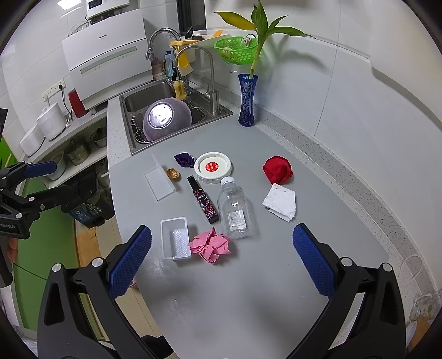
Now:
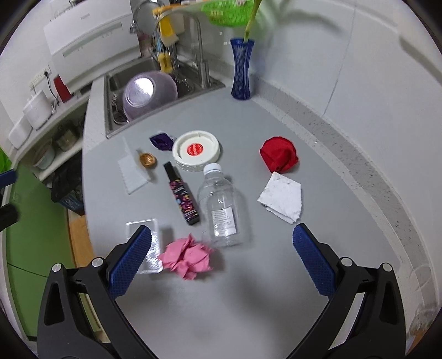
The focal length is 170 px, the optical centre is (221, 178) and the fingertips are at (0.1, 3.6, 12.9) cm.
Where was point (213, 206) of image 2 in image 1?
[228, 209]
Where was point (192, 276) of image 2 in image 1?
[215, 257]
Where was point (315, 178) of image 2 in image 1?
[308, 188]
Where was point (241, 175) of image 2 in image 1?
[248, 186]
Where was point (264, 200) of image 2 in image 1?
[267, 204]
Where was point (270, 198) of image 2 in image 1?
[271, 202]
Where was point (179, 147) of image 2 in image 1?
[199, 164]
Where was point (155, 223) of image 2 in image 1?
[185, 220]
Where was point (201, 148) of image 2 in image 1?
[216, 165]
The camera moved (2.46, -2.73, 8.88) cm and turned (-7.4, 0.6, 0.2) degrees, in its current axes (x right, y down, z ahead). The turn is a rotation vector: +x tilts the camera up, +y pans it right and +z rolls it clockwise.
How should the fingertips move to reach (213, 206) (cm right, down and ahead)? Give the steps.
In image 1: (228, 209)
Lens distortion: small
Corrected for the turn = (228, 209) rotated by (7.4, -0.6, -0.2) degrees = (226, 187)
Disparity in y = 187 − 206 = -19 px
Pixels from centre = 187 − 178 = 9 px
Depth = (focal length × move down − pixels from centre × move ahead) / disparity = (170 × (-2.73) − 9 × 8.88) / (-19) = (-464.1 − 79.92) / (-19) = -544.02 / (-19) = 28.6 cm
Right of the camera = (x − centre x) × depth / focal length = (213 − 221) × 28.6 / 170 = -1.3 cm
Down from the camera = (y − centre y) × depth / focal length = (206 − 178) × 28.6 / 170 = 4.7 cm
Offset = (right, down, depth) − fingertips = (-1.3, 4.7, 28.6) − (0.1, 3.6, 12.9) = (-1.4, 1.1, 15.7) cm
Between the fingers? no
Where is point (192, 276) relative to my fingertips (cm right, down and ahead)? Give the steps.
In image 1: (215, 257)
Lens distortion: too large to triangulate
Estimated depth ≈ 19.0 cm
Right of the camera ≈ -3.6 cm
Down from the camera ≈ 12.4 cm
Offset = (right, down, depth) − fingertips = (-3.6, 12.4, 19.0) − (0.1, 3.6, 12.9) = (-3.7, 8.8, 6.1) cm
Between the fingers? no
